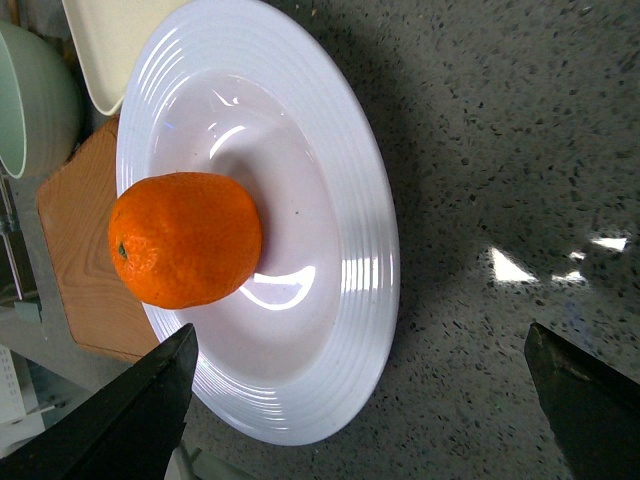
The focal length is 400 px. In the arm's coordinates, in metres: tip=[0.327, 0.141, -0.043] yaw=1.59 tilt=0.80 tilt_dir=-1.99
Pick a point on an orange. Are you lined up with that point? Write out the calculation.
Orange: pixel (185, 232)
Going straight down, the gripper lands at: (470, 276)
Gap right in the image ≈ -0.104 m
Gap up in the image ≈ 0.010 m
Image right, in the arm's axes = (cos(yaw), sin(yaw)) = (cos(1.59), sin(1.59)) = (-0.019, 1.000)
Image up, in the arm's axes = (-sin(yaw), cos(yaw)) = (-1.000, -0.019)
Move = gap right · image right + gap up · image up = -0.104 · (-0.019, 1.000) + 0.010 · (-1.000, -0.019) = (-0.008, -0.104) m
New position = tip + move = (0.327, 0.141) + (-0.008, -0.104) = (0.319, 0.037) m
Distance to move = √((-0.008)² + (-0.104)²) = 0.104 m
Lined up (within 0.02 m)? 0.104 ≥ 0.02, so no
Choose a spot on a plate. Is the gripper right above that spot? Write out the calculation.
Plate: pixel (236, 95)
Going straight down, the gripper lands at: (470, 276)
Gap right in the image ≈ -0.109 m
Gap up in the image ≈ 0.071 m
Image right, in the arm's axes = (cos(yaw), sin(yaw)) = (cos(1.59), sin(1.59)) = (-0.019, 1.000)
Image up, in the arm's axes = (-sin(yaw), cos(yaw)) = (-1.000, -0.019)
Move = gap right · image right + gap up · image up = -0.109 · (-0.019, 1.000) + 0.071 · (-1.000, -0.019) = (-0.069, -0.110) m
New position = tip + move = (0.327, 0.141) + (-0.069, -0.110) = (0.258, 0.031) m
Distance to move = √((-0.069)² + (-0.110)²) = 0.130 m
Lined up (within 0.02 m)? 0.130 ≥ 0.02, so no
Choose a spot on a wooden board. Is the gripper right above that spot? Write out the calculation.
Wooden board: pixel (107, 322)
Going straight down, the gripper lands at: (470, 276)
Gap right in the image ≈ -0.366 m
Gap up in the image ≈ -0.127 m
Image right, in the arm's axes = (cos(yaw), sin(yaw)) = (cos(1.59), sin(1.59)) = (-0.019, 1.000)
Image up, in the arm's axes = (-sin(yaw), cos(yaw)) = (-1.000, -0.019)
Move = gap right · image right + gap up · image up = -0.366 · (-0.019, 1.000) + (-0.127) · (-1.000, -0.019) = (0.134, -0.364) m
New position = tip + move = (0.327, 0.141) + (0.134, -0.364) = (0.461, -0.223) m
Distance to move = √(0.134² + (-0.364)²) = 0.388 m
Lined up (within 0.02 m)? 0.388 ≥ 0.02, so no
